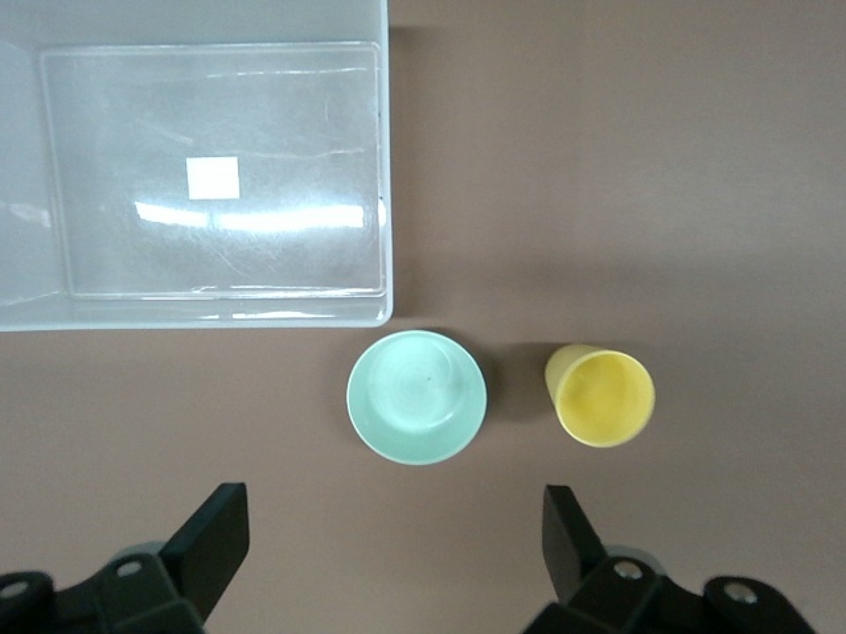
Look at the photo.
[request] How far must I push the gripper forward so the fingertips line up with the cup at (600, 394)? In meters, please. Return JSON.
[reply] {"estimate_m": 0.291}
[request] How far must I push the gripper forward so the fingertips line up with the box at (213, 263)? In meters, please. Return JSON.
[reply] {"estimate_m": 0.305}
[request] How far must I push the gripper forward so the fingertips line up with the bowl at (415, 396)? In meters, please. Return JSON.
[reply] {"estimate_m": 0.314}
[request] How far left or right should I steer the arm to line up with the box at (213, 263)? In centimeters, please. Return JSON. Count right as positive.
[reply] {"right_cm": -18.3}
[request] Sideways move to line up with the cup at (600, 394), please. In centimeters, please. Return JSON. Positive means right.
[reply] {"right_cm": 16.5}
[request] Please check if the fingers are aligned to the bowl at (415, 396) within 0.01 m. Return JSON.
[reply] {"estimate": false}
